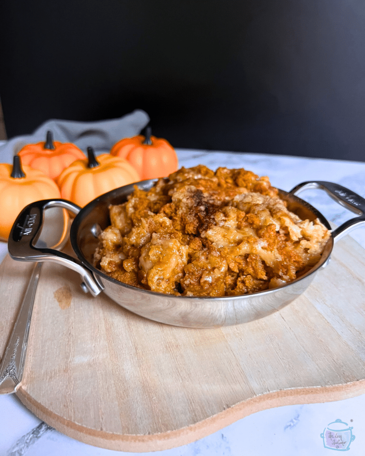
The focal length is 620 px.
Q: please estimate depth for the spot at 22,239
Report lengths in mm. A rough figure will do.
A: around 386 mm
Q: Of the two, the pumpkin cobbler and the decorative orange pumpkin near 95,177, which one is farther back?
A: the decorative orange pumpkin
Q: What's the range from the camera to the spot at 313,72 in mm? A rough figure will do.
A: around 699 mm
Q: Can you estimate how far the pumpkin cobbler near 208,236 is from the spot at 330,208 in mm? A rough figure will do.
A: around 238 mm
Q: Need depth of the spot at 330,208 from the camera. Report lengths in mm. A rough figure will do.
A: around 581 mm
